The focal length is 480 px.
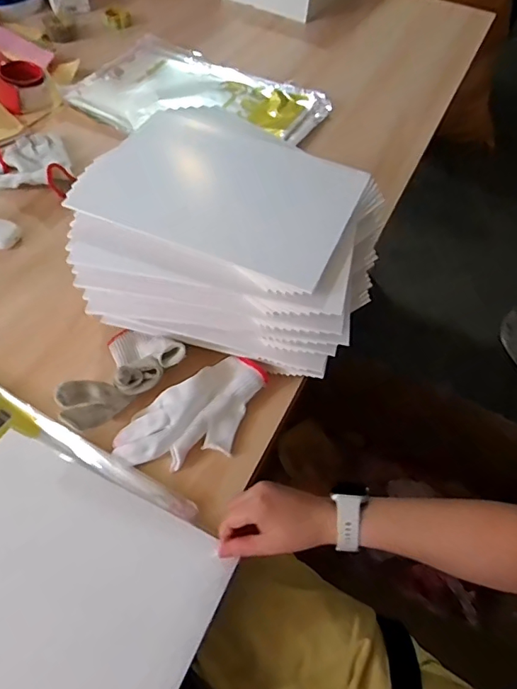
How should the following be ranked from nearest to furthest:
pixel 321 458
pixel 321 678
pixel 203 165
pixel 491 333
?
pixel 321 678 < pixel 203 165 < pixel 321 458 < pixel 491 333

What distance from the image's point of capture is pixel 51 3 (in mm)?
1105

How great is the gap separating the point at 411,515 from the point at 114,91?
974 mm

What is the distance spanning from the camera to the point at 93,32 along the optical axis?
109.1 cm

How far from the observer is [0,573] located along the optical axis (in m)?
0.459

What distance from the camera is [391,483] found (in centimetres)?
118.5

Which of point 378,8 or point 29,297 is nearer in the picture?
point 29,297

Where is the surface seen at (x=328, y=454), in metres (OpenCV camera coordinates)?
(0.175, 0.273, 1.213)

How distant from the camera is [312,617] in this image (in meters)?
0.530

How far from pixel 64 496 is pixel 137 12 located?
126.4cm

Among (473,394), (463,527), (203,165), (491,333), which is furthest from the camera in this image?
(491,333)

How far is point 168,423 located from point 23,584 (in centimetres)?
20.3

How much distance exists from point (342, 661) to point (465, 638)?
0.369m

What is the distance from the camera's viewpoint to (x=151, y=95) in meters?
0.990

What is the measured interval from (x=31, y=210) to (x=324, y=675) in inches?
29.07

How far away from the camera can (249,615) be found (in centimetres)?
54.4

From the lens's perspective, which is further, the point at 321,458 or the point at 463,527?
the point at 321,458

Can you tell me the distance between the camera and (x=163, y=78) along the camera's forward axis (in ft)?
3.293

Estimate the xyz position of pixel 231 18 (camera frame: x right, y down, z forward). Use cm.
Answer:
(-7.0, -83.1, 121.8)

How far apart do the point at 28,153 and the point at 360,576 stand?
0.906 metres

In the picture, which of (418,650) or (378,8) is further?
(378,8)

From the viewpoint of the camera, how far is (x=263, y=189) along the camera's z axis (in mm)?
640

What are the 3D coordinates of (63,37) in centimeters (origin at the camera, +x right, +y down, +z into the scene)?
(-43.4, -68.3, 106.0)
